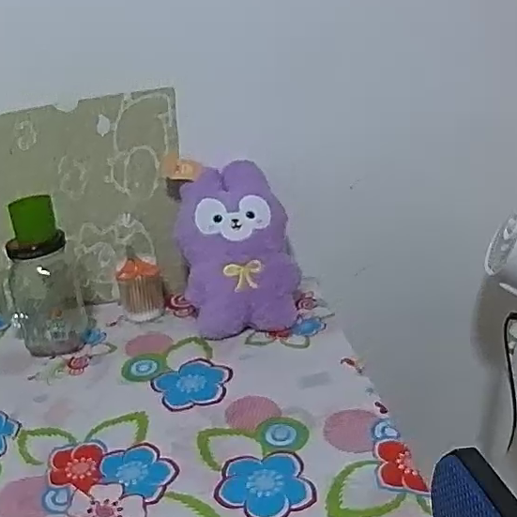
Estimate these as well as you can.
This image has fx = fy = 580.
Query: Sorting detections by x ascending, would the green lid come after or before an object sitting exactly at the image centre?
Result: Before.
Query: If a hook dragged the green lid horizontally until it lined up with the picture's centre, would it move right or left?
Result: Right.
